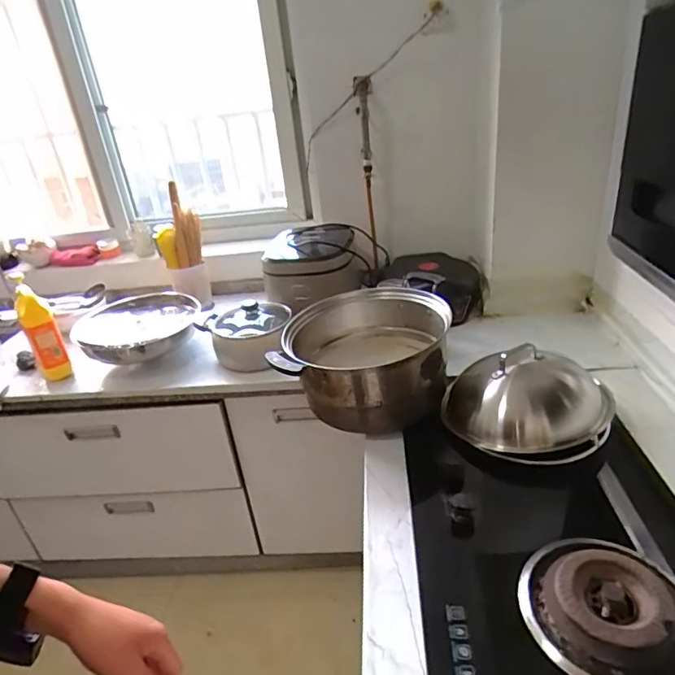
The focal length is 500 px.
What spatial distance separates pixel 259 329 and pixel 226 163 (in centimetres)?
83.6

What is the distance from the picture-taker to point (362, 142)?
1.534 metres

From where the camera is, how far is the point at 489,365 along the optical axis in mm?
1013

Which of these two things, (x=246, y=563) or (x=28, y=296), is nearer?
(x=28, y=296)

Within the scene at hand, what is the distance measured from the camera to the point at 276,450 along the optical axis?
52.19 inches

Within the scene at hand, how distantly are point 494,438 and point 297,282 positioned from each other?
743mm

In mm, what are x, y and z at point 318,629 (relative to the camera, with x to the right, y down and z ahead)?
(-55, 837, 1432)

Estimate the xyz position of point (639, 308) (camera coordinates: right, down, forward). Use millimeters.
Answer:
(675, -65, 1115)

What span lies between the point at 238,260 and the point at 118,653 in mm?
1419

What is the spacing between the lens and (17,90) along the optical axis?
1542 millimetres

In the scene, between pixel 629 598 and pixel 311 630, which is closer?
pixel 629 598

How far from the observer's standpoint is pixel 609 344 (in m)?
1.161

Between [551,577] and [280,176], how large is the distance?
5.042ft

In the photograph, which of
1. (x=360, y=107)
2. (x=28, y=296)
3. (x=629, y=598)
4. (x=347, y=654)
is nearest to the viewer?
(x=629, y=598)

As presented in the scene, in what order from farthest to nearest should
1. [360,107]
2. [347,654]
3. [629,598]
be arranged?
1. [360,107]
2. [347,654]
3. [629,598]

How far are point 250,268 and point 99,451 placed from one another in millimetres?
738

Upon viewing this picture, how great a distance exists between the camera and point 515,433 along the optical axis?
87.6cm

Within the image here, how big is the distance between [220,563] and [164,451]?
1.616 feet

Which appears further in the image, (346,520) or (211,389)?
(346,520)

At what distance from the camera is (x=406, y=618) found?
0.658 metres

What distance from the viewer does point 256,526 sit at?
1458 millimetres

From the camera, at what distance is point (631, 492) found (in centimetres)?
99.8

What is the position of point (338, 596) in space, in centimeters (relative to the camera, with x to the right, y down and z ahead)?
(0.4, 77.9, 150.0)
